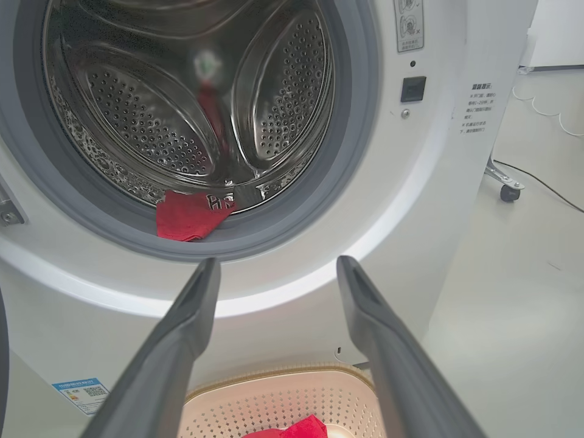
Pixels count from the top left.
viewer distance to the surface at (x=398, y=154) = 30.9cm
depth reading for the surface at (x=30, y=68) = 22.5cm
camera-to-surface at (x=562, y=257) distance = 76.6cm
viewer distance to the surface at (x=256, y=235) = 34.5cm
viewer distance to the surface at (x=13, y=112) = 21.8cm
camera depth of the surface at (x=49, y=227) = 27.4cm
